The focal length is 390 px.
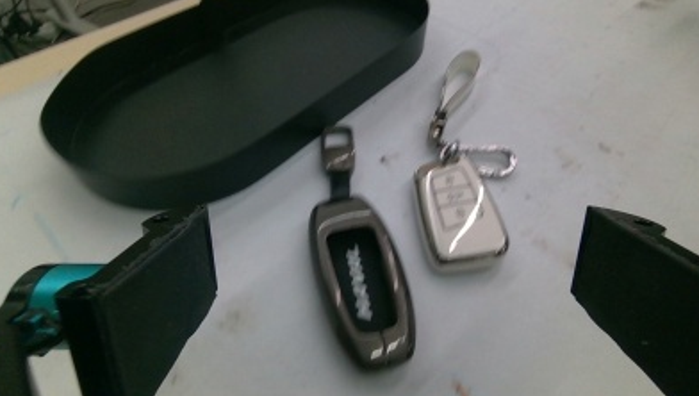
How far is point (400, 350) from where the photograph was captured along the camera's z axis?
0.160 m

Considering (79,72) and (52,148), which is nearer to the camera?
(52,148)

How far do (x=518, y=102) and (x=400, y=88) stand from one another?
0.086 meters

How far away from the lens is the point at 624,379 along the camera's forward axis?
0.540ft

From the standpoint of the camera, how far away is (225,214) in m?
0.219

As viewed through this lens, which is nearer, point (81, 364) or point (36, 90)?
point (81, 364)

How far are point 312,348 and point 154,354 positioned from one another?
0.114 metres

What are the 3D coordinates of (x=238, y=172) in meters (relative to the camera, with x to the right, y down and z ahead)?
(-0.062, -0.015, 0.218)

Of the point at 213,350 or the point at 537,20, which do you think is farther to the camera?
the point at 537,20

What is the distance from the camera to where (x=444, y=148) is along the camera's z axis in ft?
0.788

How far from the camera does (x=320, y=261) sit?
18.2cm

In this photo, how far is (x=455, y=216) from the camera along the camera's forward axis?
0.199 metres

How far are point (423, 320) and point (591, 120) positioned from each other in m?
0.195

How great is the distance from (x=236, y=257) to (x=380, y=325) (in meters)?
0.085

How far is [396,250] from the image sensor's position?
0.189 m

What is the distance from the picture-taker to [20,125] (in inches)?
10.53

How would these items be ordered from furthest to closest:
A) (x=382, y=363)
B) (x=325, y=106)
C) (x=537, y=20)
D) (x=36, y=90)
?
1. (x=537, y=20)
2. (x=36, y=90)
3. (x=325, y=106)
4. (x=382, y=363)

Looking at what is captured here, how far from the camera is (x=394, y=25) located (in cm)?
34.1

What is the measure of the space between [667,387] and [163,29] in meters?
0.341

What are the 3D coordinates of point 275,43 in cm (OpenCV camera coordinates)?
(-6.2, -12.9, 32.4)

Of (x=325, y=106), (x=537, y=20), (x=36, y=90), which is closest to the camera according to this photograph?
(x=325, y=106)

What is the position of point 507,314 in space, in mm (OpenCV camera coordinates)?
(75, 56, 182)
